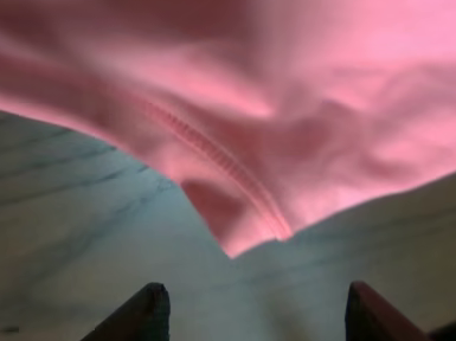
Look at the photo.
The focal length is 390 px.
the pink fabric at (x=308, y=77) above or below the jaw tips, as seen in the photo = above
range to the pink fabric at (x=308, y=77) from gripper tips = 2.7 in
